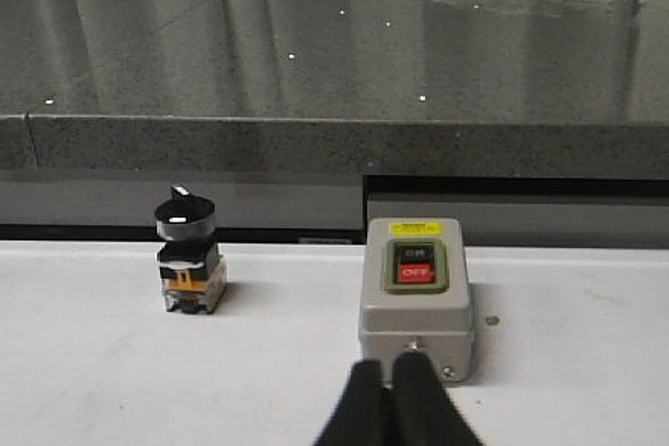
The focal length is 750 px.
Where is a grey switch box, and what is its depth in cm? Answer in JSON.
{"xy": [416, 303], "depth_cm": 37.9}
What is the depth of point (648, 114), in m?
0.492
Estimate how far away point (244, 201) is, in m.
0.533
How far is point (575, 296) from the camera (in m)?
0.475
